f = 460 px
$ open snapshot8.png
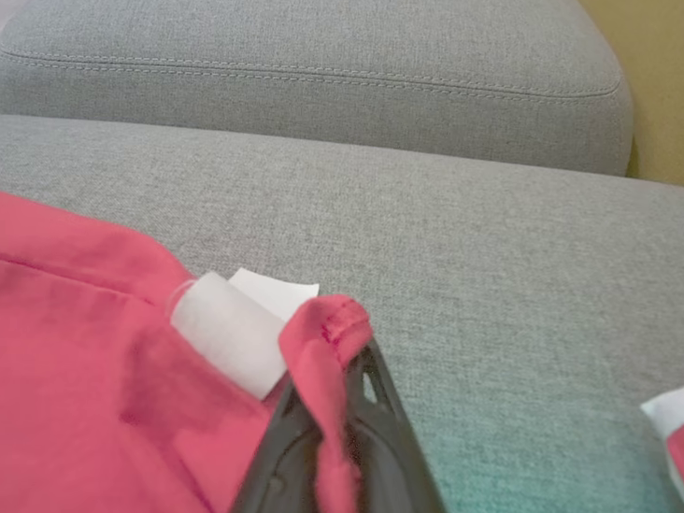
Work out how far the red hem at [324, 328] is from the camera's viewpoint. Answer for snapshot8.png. 100 millimeters
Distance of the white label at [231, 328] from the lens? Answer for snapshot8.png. 103 millimeters
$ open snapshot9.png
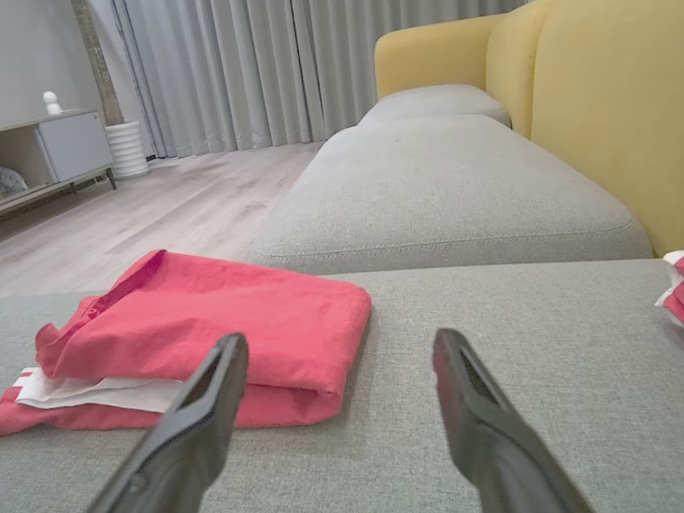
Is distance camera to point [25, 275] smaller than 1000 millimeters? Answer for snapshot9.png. no
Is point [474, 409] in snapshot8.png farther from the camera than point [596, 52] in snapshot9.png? no
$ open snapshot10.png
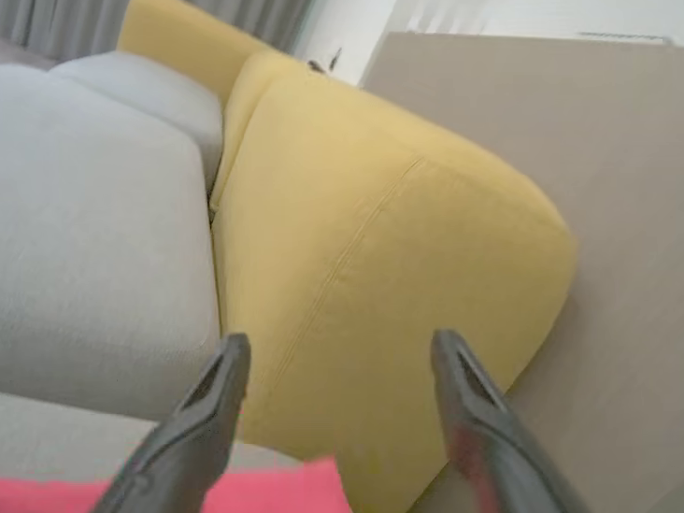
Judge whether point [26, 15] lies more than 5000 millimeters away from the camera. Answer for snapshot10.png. no
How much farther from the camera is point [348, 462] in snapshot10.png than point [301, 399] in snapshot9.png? 295 millimeters
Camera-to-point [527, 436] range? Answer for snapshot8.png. 107 millimeters
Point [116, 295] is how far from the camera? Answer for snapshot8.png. 114 millimeters
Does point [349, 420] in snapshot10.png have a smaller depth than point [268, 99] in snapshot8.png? no
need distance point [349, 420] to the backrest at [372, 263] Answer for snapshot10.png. 191 millimeters
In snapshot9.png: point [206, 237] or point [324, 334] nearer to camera point [324, 334]
